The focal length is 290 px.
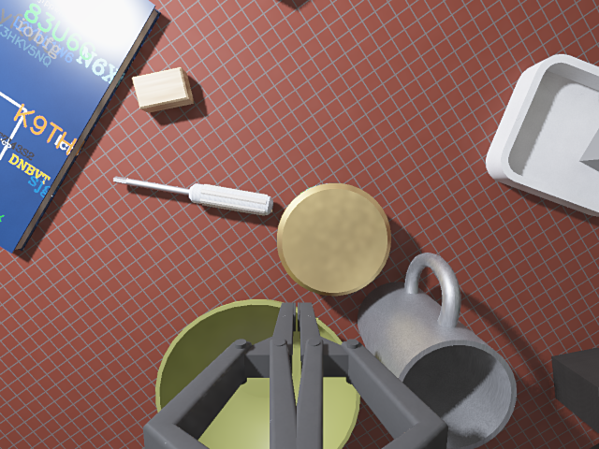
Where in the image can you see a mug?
(444, 372)

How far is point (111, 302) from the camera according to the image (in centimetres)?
25.2

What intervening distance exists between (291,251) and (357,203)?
0.06 m

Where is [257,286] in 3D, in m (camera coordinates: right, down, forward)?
(-0.036, 0.054, 0.251)

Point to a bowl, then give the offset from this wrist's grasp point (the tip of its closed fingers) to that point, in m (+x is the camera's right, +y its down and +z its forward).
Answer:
[252,397], offset (-0.041, 0.107, 0.101)

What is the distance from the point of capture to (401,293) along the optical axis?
0.23m

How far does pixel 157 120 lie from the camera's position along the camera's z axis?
0.764ft

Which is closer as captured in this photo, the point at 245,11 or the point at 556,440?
the point at 245,11

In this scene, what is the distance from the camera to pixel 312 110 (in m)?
0.23

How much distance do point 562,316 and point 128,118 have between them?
406 mm

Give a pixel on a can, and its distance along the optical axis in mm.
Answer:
(333,238), 211 mm

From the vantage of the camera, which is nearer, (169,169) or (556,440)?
(169,169)

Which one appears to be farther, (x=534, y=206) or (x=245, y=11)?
(x=534, y=206)

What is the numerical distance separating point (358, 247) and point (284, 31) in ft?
0.58

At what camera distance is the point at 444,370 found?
0.22m

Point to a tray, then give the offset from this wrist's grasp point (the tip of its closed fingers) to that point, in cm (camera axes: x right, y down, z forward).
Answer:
[550, 134], offset (20.4, -12.0, 7.5)

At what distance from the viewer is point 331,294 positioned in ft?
0.72

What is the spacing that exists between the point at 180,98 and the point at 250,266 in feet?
0.47

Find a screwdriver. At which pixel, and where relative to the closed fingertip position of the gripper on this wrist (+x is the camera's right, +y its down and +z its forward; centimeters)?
(212, 195), offset (-6.6, -6.9, 6.6)

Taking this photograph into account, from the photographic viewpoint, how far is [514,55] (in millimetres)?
229

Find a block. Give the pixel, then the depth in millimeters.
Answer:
(163, 90), 217 millimeters

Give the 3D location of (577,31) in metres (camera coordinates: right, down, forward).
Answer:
(0.217, -0.151, 0.227)

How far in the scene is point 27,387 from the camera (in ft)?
0.86
